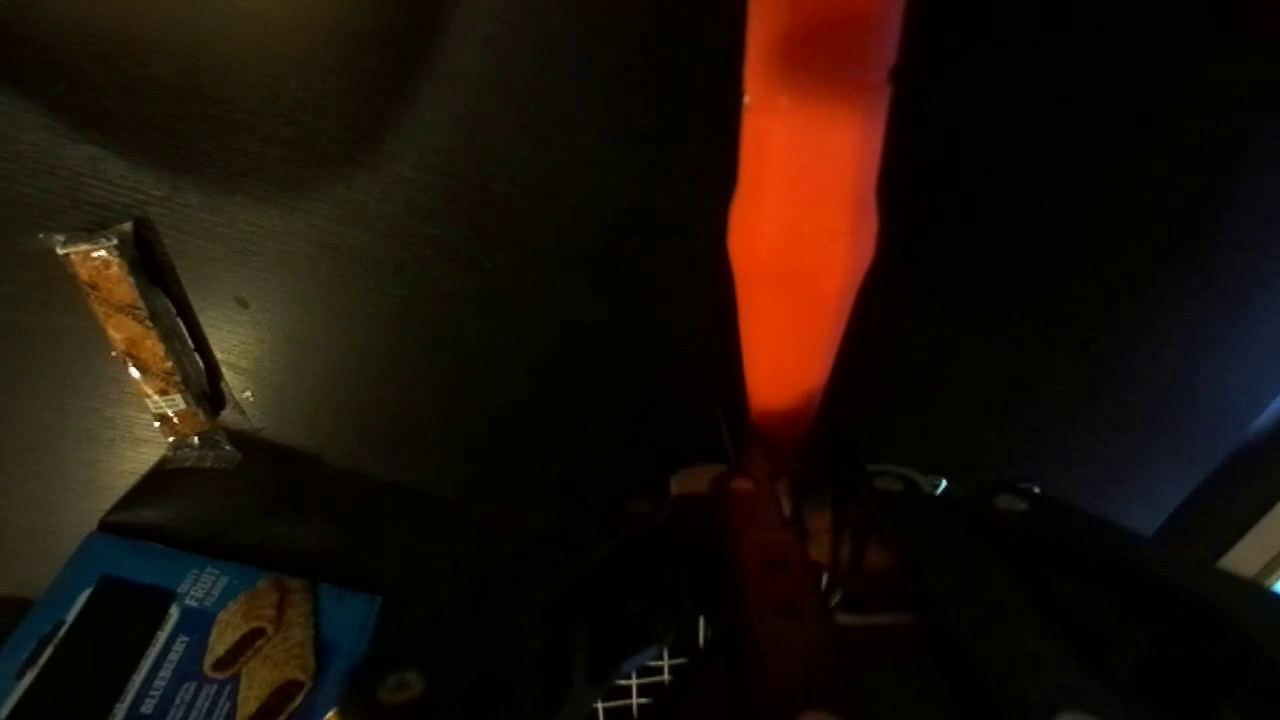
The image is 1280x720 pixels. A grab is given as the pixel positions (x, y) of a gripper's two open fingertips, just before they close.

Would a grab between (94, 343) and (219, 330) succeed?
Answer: Yes

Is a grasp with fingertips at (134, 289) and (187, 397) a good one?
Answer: No

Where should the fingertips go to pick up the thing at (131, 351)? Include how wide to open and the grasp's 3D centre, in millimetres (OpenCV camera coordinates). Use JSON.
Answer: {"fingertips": [[93, 324], [229, 384]], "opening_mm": 78, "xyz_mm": [-289, -6, 441]}

